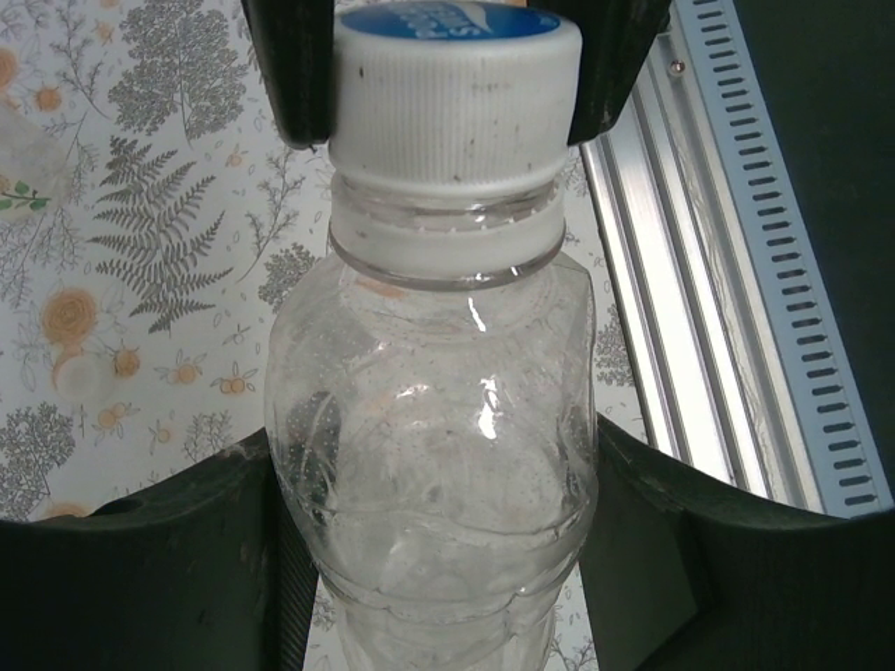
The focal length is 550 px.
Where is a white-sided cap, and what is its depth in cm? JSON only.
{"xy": [455, 91], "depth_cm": 5.5}
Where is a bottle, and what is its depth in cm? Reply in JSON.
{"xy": [430, 392], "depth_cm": 7.8}
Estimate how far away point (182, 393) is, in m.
0.36
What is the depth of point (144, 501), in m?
0.07
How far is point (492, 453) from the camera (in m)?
0.08
